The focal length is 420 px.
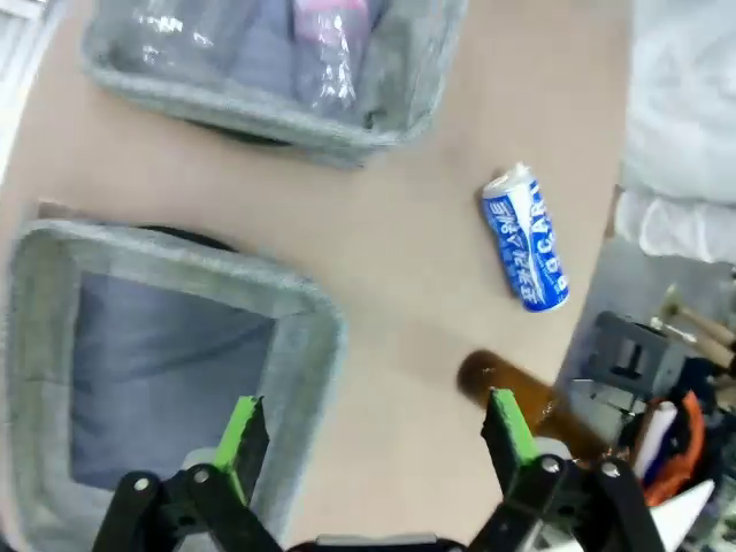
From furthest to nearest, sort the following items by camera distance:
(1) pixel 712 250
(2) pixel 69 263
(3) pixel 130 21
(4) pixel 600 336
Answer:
(4) pixel 600 336
(1) pixel 712 250
(2) pixel 69 263
(3) pixel 130 21

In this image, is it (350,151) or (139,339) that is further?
(139,339)

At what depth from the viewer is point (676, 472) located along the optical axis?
47.35 inches

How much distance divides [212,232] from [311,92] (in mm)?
132

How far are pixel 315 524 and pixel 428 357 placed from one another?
218 millimetres

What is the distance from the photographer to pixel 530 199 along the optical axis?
333 millimetres

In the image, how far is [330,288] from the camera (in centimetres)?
33.9

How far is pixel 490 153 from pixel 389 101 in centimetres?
14.6

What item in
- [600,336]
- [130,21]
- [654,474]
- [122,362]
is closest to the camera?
[130,21]

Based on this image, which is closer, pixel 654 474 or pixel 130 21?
pixel 130 21

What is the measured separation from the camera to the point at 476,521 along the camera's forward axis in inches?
18.73

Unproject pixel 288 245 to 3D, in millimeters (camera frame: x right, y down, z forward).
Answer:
(-62, -32, 319)

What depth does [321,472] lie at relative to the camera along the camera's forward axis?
37.4 cm

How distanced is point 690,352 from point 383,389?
2.230 metres

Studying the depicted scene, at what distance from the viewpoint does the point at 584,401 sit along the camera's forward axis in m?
1.834

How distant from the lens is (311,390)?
0.291 metres

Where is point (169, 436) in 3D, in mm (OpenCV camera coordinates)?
(-168, 127, 309)

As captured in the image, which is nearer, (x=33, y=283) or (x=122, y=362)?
(x=33, y=283)

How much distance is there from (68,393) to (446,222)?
36.1 centimetres

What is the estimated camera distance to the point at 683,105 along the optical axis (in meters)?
0.415

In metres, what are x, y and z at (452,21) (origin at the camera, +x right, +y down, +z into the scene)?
(0.051, -0.161, 0.213)

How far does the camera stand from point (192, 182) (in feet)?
0.931

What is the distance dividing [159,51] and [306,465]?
32.1 centimetres
